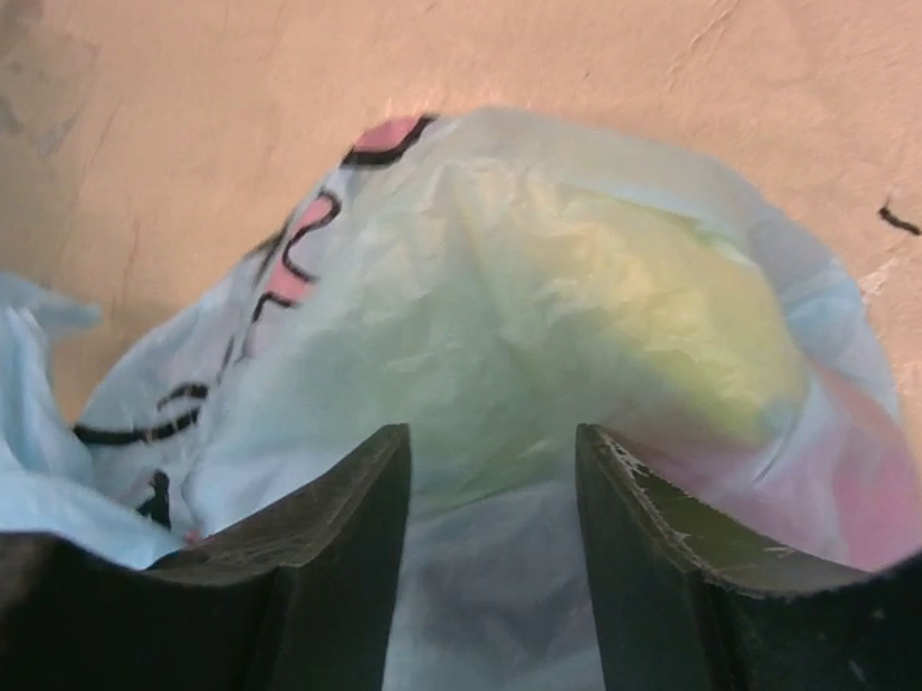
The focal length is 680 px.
Query: On which side, left or right, of the fingers is the bag @ (x=343, y=319)?
Result: For the bag @ (x=343, y=319), it's left.
Query: Suppose you drive the end effector forward by 4 cm. Would you still come up short of the bag @ (x=343, y=319)?
Result: no
